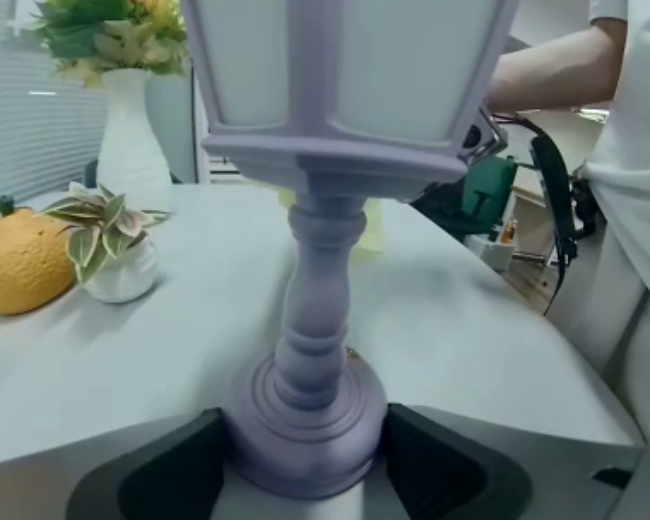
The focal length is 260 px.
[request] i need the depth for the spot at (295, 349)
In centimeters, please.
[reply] 6.6 centimeters
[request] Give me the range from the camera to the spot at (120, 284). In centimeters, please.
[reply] 14.3 centimeters
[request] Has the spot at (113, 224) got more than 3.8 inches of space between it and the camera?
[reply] yes
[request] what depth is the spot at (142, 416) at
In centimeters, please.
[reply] 9.1 centimeters
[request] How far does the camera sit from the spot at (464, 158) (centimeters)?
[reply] 18.4 centimeters
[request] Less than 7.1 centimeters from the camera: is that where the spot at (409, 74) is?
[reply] yes
